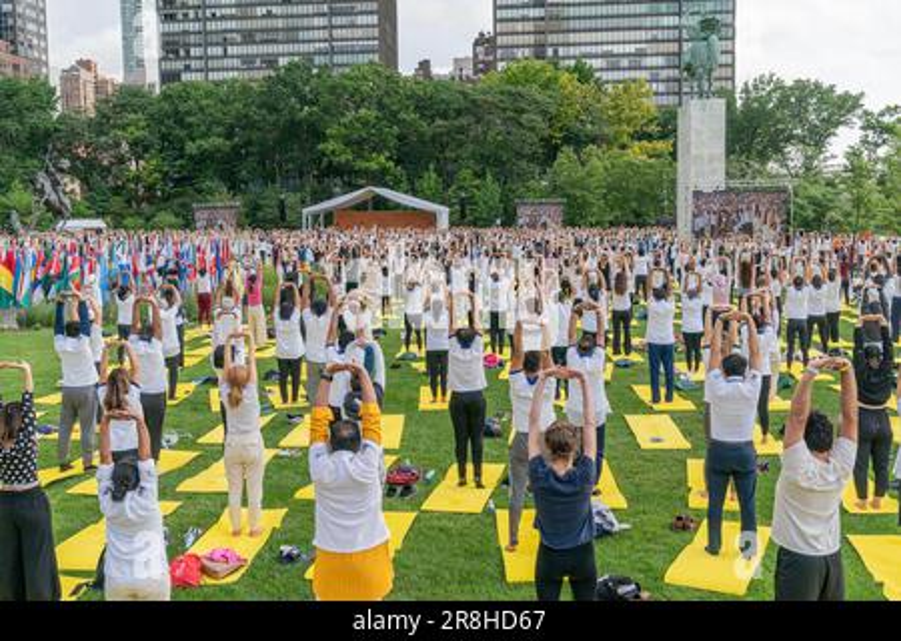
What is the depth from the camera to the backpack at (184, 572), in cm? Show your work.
Edges: (187, 552), (187, 587)
True size across the line of sight ≈ 26.9 cm
Size in the image = 587 - 552 = 35 px
Focal length ≈ 900 px
Depth = focal length · true size / size in the image = 900 · 26.9 / 35 = 691.7 cm
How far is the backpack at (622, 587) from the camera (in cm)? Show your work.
Edges: (595, 589), (642, 589)
True size across the line of sight ≈ 34.0 cm
Size in the image = 642 - 595 = 47 px
Depth = focal length · true size / size in the image = 900 · 34.0 / 47 = 651.1 cm
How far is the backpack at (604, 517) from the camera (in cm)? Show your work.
Edges: (597, 500), (597, 538)
True size across the line of sight ≈ 32.1 cm
Size in the image = 538 - 500 = 38 px
Depth = focal length · true size / size in the image = 900 · 32.1 / 38 = 760.3 cm
